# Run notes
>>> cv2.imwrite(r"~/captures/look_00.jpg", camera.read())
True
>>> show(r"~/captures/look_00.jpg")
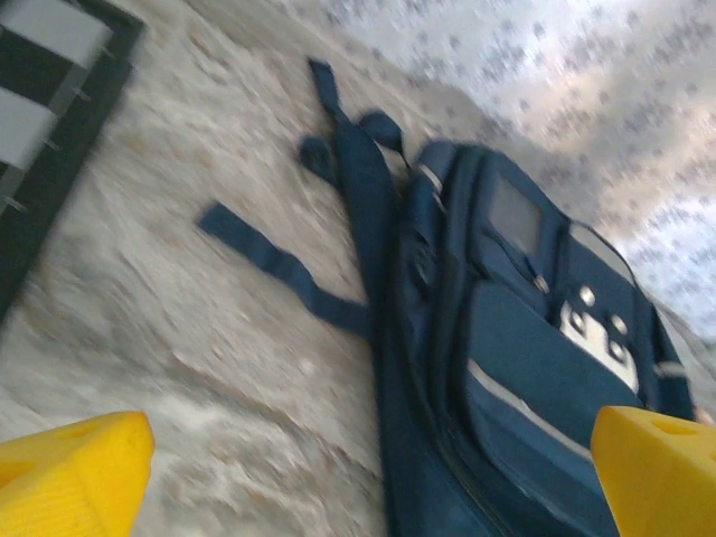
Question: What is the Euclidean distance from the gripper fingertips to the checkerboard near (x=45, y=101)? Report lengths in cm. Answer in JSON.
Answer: {"value_cm": 24.8}

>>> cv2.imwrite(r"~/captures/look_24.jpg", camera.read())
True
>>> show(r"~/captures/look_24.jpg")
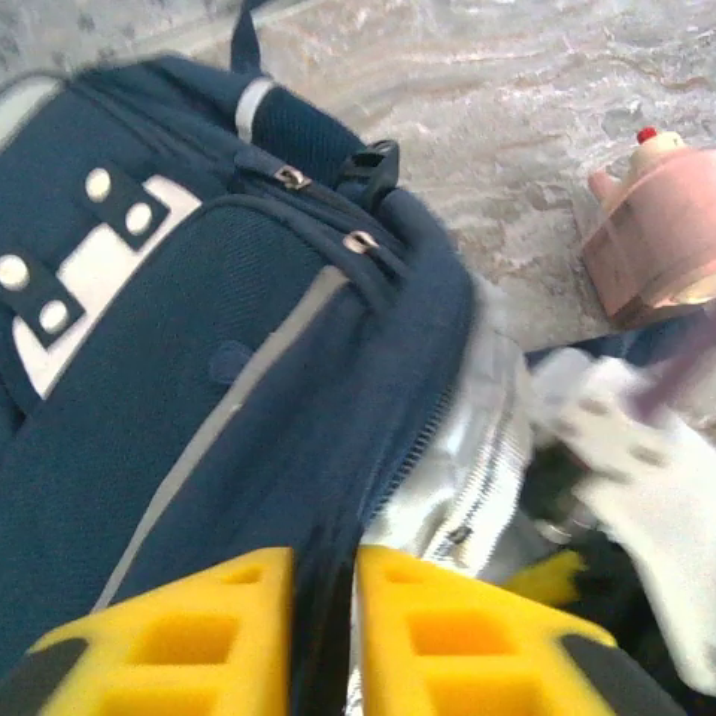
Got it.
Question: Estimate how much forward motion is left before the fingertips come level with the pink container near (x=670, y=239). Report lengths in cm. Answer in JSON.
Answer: {"value_cm": 21.2}

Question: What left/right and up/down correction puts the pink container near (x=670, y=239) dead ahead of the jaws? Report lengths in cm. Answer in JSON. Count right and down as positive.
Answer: {"right_cm": 17.0, "down_cm": -0.3}

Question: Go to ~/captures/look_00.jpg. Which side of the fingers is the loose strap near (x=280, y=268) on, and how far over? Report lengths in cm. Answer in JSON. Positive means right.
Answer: {"right_cm": -6.3}

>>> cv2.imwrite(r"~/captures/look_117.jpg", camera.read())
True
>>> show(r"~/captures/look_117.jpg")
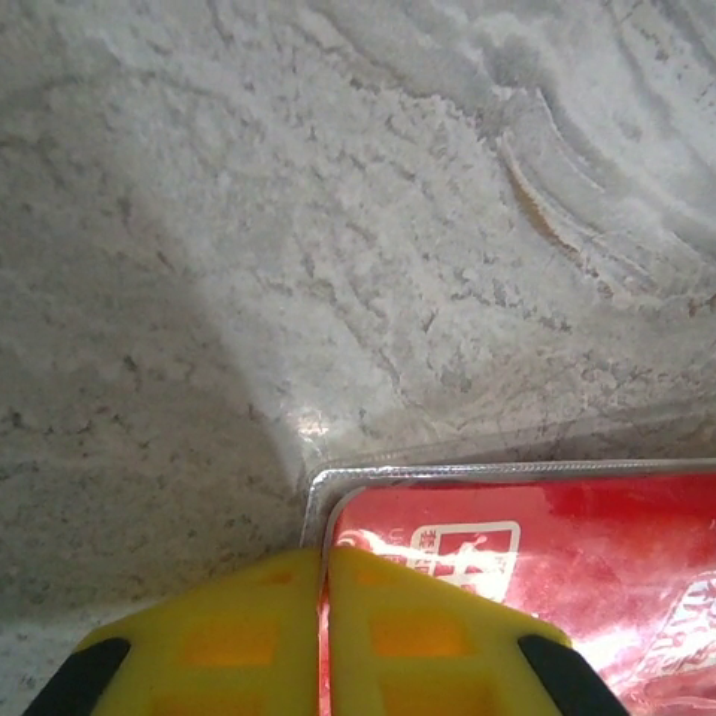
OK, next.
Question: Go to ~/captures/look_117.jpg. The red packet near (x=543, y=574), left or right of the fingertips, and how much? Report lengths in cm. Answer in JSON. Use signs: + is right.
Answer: {"right_cm": 4.3}

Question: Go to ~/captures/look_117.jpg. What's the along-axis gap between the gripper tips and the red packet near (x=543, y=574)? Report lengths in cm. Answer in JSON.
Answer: {"value_cm": 1.4}

